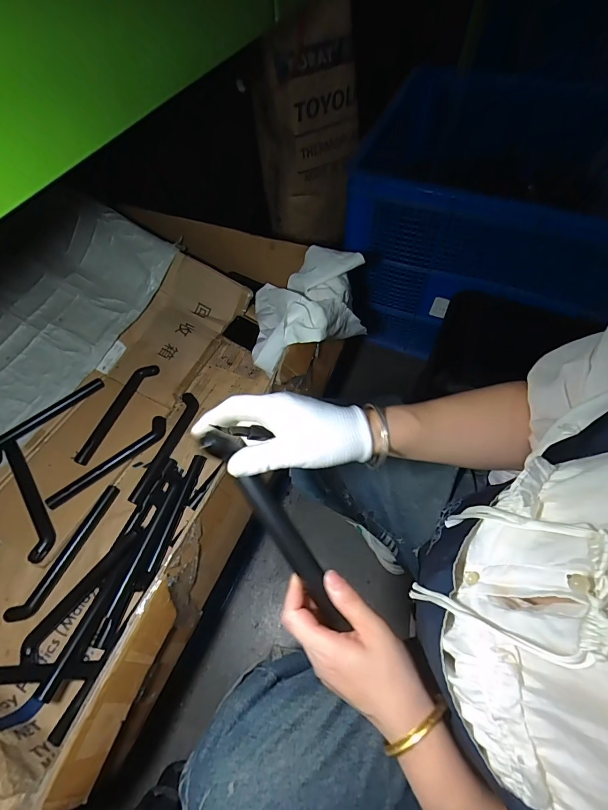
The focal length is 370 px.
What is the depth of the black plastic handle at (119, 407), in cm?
77.8
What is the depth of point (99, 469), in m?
0.707
